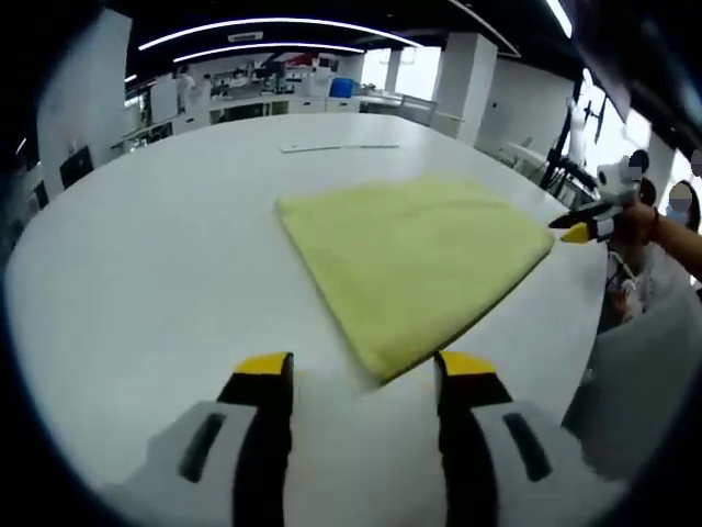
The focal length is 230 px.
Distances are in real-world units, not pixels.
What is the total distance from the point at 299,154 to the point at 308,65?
6.664 metres

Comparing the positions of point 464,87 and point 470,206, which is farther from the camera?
point 464,87

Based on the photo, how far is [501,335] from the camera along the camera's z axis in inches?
6.63

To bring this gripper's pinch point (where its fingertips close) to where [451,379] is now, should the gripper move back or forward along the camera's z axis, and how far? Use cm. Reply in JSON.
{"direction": "back", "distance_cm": 3.9}

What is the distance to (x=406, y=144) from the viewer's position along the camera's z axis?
1.953ft

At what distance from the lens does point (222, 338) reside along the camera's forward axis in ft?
0.452

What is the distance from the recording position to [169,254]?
0.185 metres

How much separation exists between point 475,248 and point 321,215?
185 millimetres

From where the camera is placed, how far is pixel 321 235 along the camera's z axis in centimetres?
23.3

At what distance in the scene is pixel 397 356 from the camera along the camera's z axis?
150 millimetres

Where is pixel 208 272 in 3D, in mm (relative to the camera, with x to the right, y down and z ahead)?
(-140, 12, 179)

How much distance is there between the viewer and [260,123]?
0.680m

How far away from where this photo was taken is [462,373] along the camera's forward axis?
3.47 inches

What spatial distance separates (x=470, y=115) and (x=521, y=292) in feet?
14.949

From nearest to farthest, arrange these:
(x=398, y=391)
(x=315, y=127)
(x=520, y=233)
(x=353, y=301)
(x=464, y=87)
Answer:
1. (x=398, y=391)
2. (x=353, y=301)
3. (x=520, y=233)
4. (x=315, y=127)
5. (x=464, y=87)

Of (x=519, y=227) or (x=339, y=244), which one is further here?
(x=519, y=227)

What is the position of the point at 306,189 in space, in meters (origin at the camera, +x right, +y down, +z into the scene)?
(-0.077, -0.099, 0.310)

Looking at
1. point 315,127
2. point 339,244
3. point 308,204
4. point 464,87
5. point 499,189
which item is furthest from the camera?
point 464,87

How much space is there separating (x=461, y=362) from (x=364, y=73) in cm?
730.6

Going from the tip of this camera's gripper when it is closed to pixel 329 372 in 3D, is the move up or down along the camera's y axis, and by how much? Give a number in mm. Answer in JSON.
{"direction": "down", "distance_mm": 22}

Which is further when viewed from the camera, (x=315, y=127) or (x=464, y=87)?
(x=464, y=87)

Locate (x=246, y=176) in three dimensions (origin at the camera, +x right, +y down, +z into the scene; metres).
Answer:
(-0.191, -0.138, 0.331)

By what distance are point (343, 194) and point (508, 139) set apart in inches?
201.71

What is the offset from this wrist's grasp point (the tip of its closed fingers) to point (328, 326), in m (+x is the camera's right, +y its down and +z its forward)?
(-0.021, -0.002, 0.037)

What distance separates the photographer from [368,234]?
24.5 cm

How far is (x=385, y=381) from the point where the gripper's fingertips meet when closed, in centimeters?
3.5

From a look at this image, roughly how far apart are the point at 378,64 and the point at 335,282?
23.215 ft
